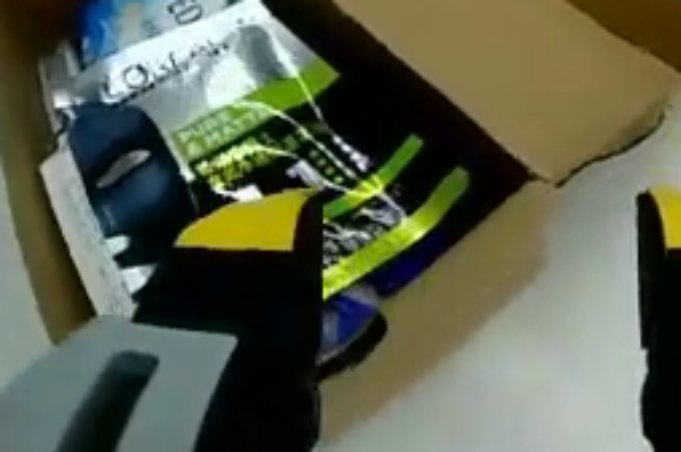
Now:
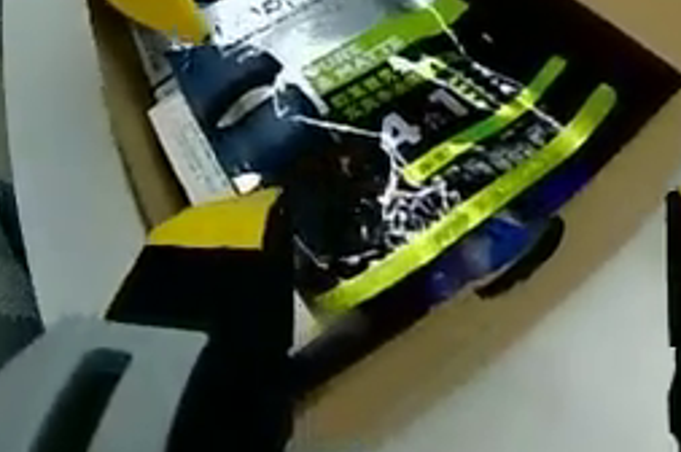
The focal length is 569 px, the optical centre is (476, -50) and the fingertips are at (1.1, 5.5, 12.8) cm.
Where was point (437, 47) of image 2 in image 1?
[302, 117]
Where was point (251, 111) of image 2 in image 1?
[127, 173]
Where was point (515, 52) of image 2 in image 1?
[376, 128]
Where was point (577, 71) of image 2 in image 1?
[433, 153]
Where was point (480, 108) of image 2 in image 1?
[333, 187]
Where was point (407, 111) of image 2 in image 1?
[266, 184]
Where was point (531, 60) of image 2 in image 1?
[390, 138]
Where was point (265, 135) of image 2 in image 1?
[137, 198]
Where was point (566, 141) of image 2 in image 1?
[410, 229]
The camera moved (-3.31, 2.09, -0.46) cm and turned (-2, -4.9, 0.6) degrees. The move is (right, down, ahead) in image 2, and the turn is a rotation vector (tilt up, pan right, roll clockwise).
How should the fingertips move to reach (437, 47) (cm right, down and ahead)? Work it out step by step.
Match in image 1: (302, 117)
Lens distortion: too large to triangulate
Estimated depth ≈ 21.7 cm
Right of the camera = (x - centre x) * depth / focal length = (437 - 476) * 21.7 / 569 = -1.5 cm
Down from the camera = (y - centre y) * depth / focal length = (47 - (-50)) * 21.7 / 569 = 3.7 cm
From the fingertips = (right, down, depth) - fingertips = (-1.5, 3.7, 21.7) - (1.1, 5.5, 12.8) = (-2.6, -1.8, 8.9) cm
If I closed now, would that point be between the fingertips? no
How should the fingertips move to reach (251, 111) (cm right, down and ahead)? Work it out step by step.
Match in image 1: (127, 173)
Lens distortion: too large to triangulate
Estimated depth ≈ 19.0 cm
Right of the camera ≈ -8.2 cm
Down from the camera ≈ 5.9 cm
From the fingertips = (right, down, depth) - fingertips = (-8.2, 5.9, 19.0) - (1.1, 5.5, 12.8) = (-9.3, 0.4, 6.2) cm
If I closed now, would that point be between the fingertips? no
